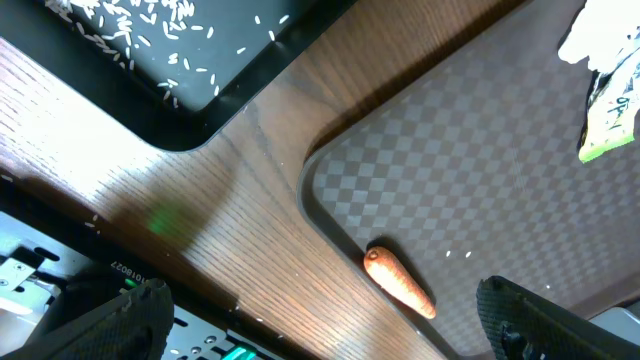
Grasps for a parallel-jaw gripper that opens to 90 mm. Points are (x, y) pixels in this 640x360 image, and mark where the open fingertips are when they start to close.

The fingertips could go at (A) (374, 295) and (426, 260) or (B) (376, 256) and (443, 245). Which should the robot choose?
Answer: A

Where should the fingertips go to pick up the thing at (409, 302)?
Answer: [[383, 293], [421, 269]]

